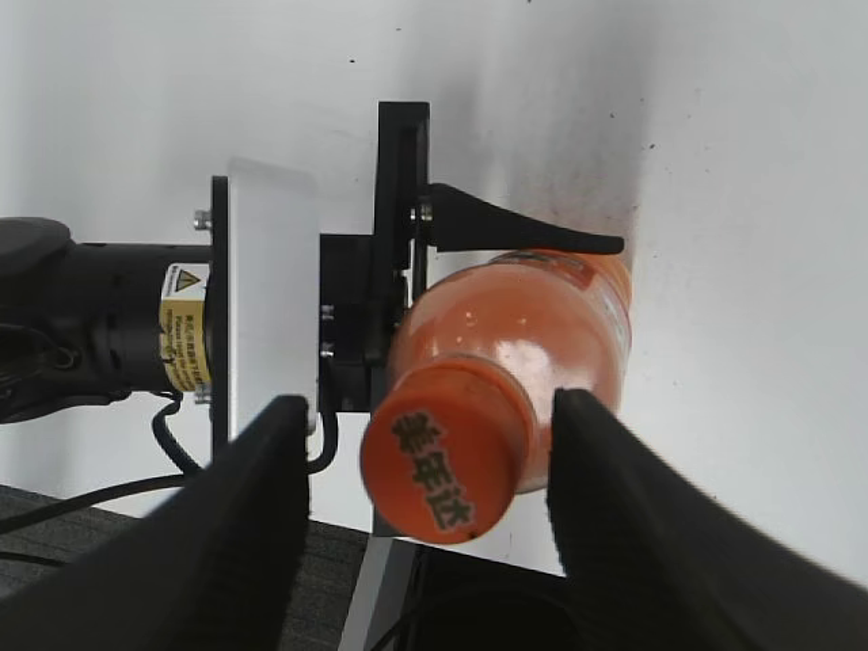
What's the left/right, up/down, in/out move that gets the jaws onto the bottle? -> Right by 2cm, up by 1cm, forward by 3cm.
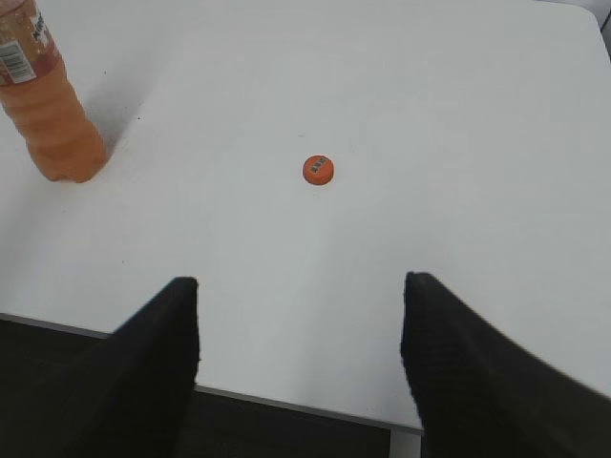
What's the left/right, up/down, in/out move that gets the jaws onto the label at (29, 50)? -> Left by 19cm, up by 4cm, forward by 25cm.
